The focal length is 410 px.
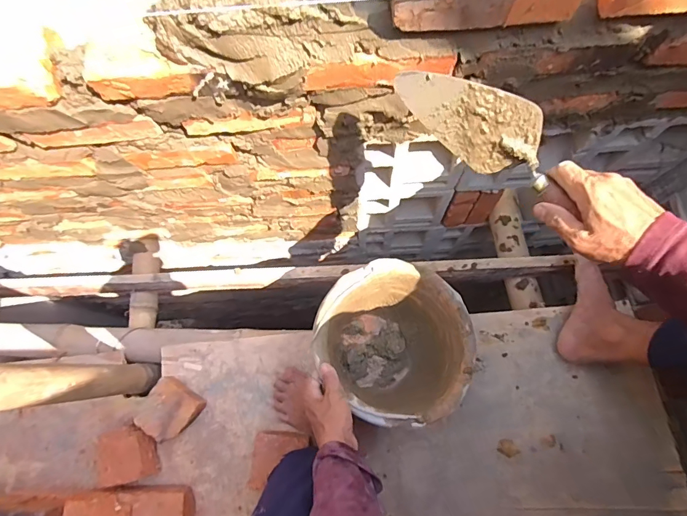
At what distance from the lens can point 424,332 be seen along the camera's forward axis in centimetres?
74.4

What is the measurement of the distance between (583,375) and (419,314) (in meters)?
0.327

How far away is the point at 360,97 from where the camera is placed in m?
0.535

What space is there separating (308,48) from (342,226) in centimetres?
53.7

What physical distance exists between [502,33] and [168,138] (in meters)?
0.472

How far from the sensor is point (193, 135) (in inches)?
23.86

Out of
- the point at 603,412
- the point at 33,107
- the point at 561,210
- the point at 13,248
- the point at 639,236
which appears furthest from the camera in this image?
the point at 13,248

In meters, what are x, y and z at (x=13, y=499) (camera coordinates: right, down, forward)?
(-0.577, 0.422, 0.707)

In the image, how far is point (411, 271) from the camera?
67.9 centimetres

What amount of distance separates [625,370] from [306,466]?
602 mm

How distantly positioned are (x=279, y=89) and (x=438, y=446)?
0.658m

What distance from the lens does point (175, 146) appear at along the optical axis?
0.623m

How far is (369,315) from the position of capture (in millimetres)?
795

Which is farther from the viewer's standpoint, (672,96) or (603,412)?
(603,412)

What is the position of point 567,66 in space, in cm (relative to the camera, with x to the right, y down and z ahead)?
(27.6, -23.6, 49.9)

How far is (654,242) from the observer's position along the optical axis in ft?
1.171

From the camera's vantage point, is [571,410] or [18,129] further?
[571,410]

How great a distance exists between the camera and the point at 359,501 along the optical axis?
1.443 ft

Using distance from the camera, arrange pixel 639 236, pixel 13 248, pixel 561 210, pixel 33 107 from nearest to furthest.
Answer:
1. pixel 639 236
2. pixel 561 210
3. pixel 33 107
4. pixel 13 248

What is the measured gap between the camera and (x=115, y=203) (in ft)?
2.603

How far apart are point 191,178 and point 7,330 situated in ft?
2.723

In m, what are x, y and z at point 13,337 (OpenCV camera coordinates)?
(-0.907, 0.219, 1.111)

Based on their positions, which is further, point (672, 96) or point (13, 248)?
point (13, 248)
